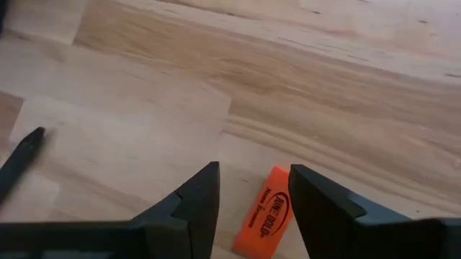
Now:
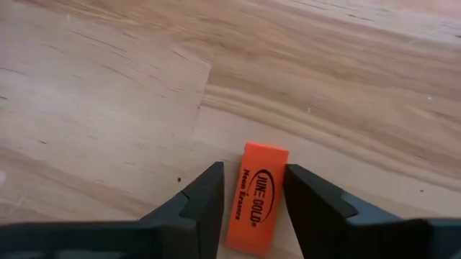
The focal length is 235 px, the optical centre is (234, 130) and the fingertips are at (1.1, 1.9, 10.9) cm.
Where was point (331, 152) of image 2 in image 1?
[336, 174]
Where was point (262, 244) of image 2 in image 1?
[267, 253]
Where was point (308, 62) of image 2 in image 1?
[314, 96]
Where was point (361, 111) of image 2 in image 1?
[362, 139]
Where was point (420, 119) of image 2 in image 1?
[413, 146]
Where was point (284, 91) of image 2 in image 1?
[294, 120]
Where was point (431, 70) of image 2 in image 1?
[422, 103]
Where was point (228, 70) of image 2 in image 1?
[246, 103]
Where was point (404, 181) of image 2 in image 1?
[402, 202]
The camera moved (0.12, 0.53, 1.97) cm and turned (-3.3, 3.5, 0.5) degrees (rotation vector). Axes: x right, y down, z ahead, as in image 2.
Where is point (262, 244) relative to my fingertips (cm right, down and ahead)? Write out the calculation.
Same point in image 1: (267, 253)
Lens distortion: small
Corrected for the turn = (267, 253) rotated by (3.3, -3.5, -0.5) degrees = (253, 235)
Shift in x = 253 - 262 = -9 px, too small to triangulate
Estimated depth ≈ 10.0 cm
Right of the camera = (x - centre x) * depth / focal length = (262 - 234) * 10.0 / 235 = 1.2 cm
Down from the camera = (y - centre y) * depth / focal length = (244 - 130) * 10.0 / 235 = 4.9 cm
From the fingertips = (right, down, depth) - fingertips = (1.2, 4.9, 10.0) - (1.1, 1.9, 10.9) = (0.1, 3.0, -0.9) cm
Between the fingers? no
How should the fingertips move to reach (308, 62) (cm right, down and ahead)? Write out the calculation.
Same point in image 1: (314, 96)
Lens distortion: small
Corrected for the turn = (314, 96) rotated by (3.3, -3.5, -0.5) degrees = (299, 82)
Shift in y = 82 - 62 = 20 px
Pixels from centre = 82 - 130 = -48 px
Depth = (focal length * move down - pixels from centre * move ahead) / shift = (235 * 0.53 - (-48) * 1.97) / 20 = (124.55 - (-94.56)) / 20 = 219.11 / 20 = 11.0 cm
Right of the camera = (x - centre x) * depth / focal length = (308 - 234) * 11.0 / 235 = 3.5 cm
Down from the camera = (y - centre y) * depth / focal length = (62 - 130) * 11.0 / 235 = -3.2 cm
From the fingertips = (right, down, depth) - fingertips = (3.5, -3.2, 11.0) - (1.1, 1.9, 10.9) = (2.4, -5.1, 0.1) cm
Between the fingers? no
